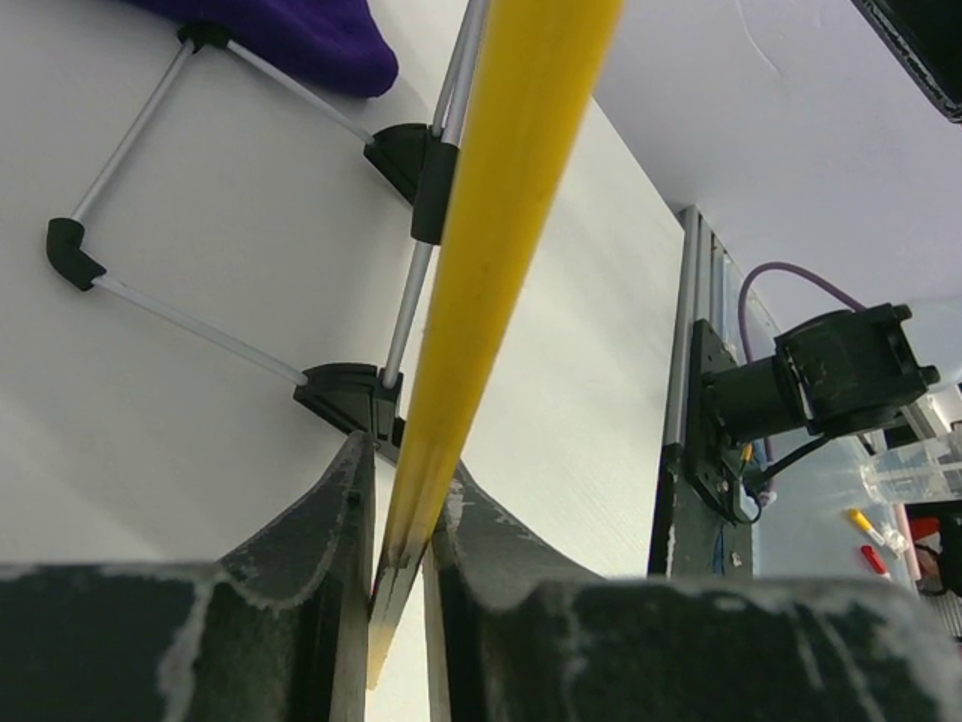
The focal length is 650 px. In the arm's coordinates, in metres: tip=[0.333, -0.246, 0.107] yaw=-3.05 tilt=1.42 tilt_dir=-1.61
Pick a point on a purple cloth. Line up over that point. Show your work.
Purple cloth: at (313, 36)
Where the gripper would land: (206, 531)
Error right in the picture ≈ 0.013 m
Error up in the picture ≈ 0.249 m
Picture right, in the arm's axes = (cos(yaw), sin(yaw)) = (cos(-3.05), sin(-3.05)) = (-0.996, -0.091)
Picture up, in the arm's axes = (-sin(yaw), cos(yaw)) = (0.091, -0.996)
Move = error right × picture right + error up × picture up = 0.013 × (-0.996, -0.091) + 0.249 × (0.091, -0.996) = (0.010, -0.249) m
New position = tip + move = (0.333, -0.246) + (0.010, -0.249) = (0.343, -0.495) m
Distance to move = √(0.010² + (-0.249)²) = 0.249 m
Lined up already (within 0.02 m)? 0.249 ≥ 0.02, so no
